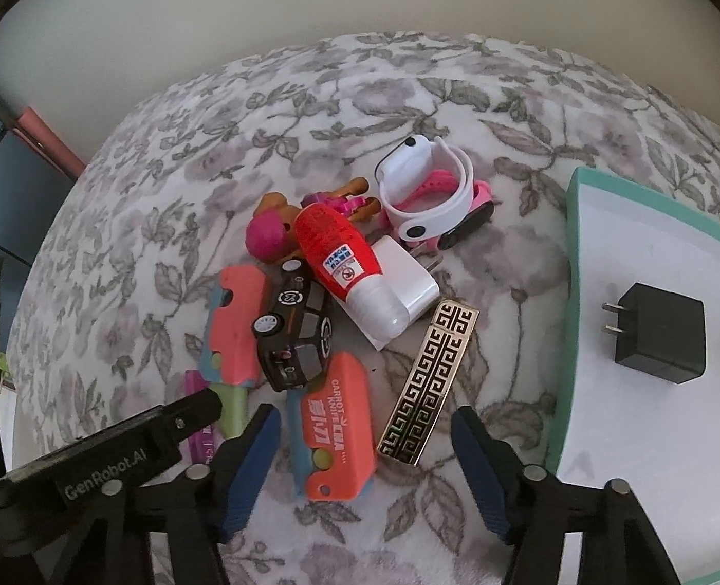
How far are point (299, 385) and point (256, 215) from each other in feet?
0.339

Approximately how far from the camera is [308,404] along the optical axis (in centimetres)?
13.8

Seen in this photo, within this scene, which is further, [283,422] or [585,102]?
[585,102]

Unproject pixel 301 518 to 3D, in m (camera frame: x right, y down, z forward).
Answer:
(-0.032, 0.118, 0.133)

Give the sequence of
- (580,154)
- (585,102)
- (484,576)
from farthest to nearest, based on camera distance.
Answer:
(585,102), (580,154), (484,576)

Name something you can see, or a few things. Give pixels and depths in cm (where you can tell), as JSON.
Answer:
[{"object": "white band", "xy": [429, 189]}, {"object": "teal-rimmed tray", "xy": [614, 189], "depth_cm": 14.0}, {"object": "white charger", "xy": [409, 282], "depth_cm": 14.5}, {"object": "black plug", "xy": [663, 333]}, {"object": "black-and-gold bar", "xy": [429, 385], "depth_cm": 13.5}, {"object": "coral cutter", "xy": [339, 426], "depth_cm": 13.0}]

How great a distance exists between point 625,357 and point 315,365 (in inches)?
5.89

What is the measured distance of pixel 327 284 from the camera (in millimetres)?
141

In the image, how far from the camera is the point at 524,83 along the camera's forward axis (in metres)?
0.225

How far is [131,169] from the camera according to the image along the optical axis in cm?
35.5

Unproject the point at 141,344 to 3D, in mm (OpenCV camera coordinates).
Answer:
(-177, 37, 208)

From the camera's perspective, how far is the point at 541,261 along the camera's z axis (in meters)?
0.158

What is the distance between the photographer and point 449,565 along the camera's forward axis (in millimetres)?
107

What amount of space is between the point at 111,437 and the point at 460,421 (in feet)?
0.379

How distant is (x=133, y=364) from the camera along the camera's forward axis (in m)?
0.202

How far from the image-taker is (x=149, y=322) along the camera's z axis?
214 mm

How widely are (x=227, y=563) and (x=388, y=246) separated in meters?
0.210

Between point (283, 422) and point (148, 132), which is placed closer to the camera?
point (283, 422)
